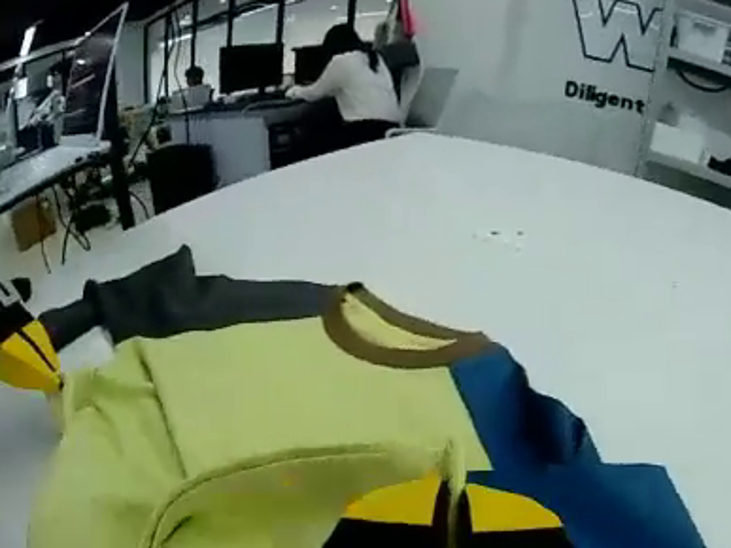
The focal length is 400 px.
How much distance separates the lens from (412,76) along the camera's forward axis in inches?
96.35

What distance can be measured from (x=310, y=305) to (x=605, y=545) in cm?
28.1

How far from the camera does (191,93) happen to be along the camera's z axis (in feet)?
11.02

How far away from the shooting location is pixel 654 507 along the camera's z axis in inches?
5.18

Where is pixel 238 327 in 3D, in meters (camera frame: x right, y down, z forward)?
(-0.106, 0.043, 0.319)

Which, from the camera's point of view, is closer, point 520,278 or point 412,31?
point 520,278

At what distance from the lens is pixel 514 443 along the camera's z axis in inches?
8.03

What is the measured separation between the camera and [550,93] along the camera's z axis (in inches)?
87.71

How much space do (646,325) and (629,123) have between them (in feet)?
7.86

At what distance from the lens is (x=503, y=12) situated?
6.572 ft

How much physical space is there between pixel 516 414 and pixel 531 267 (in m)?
0.22

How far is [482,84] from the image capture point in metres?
2.28

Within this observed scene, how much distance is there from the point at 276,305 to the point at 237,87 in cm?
278.9

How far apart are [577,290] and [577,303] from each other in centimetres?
2.6

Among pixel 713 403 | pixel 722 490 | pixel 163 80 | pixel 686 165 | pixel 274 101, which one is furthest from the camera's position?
pixel 163 80

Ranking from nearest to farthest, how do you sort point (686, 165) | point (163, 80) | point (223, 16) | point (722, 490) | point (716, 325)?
point (722, 490), point (716, 325), point (686, 165), point (223, 16), point (163, 80)

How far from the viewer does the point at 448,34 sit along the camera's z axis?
225.9cm

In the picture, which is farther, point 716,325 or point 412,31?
point 412,31

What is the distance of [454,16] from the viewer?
2.18 meters

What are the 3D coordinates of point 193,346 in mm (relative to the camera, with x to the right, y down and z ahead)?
(-141, 55, 298)

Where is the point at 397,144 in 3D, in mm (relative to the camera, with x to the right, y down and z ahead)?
(71, -323, 959)

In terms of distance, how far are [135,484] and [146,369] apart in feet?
0.34

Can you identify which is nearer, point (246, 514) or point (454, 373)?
point (246, 514)
